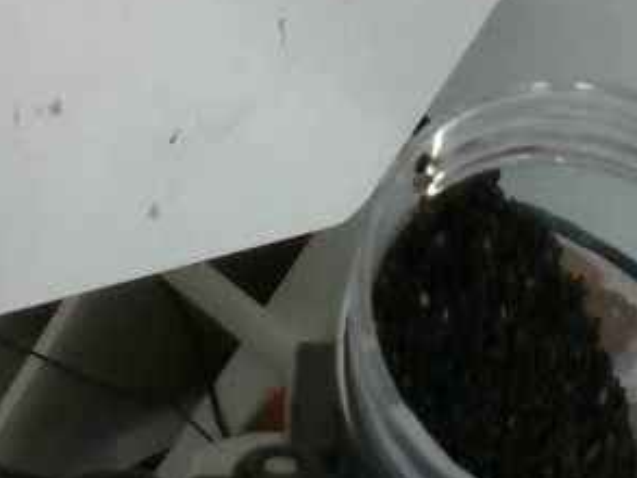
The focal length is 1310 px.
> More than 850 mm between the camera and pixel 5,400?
yes
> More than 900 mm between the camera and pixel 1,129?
no
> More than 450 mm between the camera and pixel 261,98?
yes
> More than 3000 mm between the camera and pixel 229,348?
no
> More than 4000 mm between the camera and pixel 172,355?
no
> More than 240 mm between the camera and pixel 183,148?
yes
